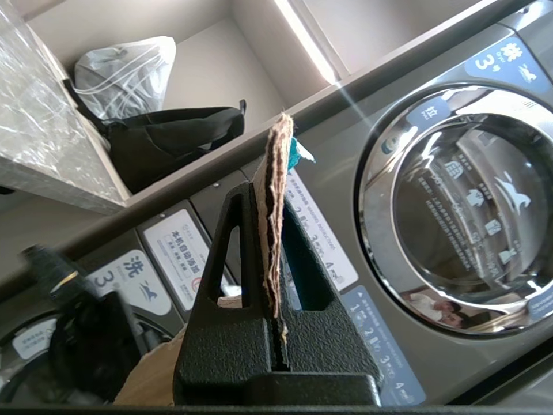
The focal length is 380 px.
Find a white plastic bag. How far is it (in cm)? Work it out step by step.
Pixel: (121, 71)
Edges: (121, 44), (134, 115)
Size in pixels = sqrt((134 - 121)^2 + (115 - 44)^2) = 72 px
Physical size ≈ 19.7 cm
Depth = focal length * physical size / size in pixels = 380 * 19.7 / 72 = 104.0 cm
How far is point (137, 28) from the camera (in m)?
1.05
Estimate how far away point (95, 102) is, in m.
0.98
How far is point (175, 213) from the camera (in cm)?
79.5
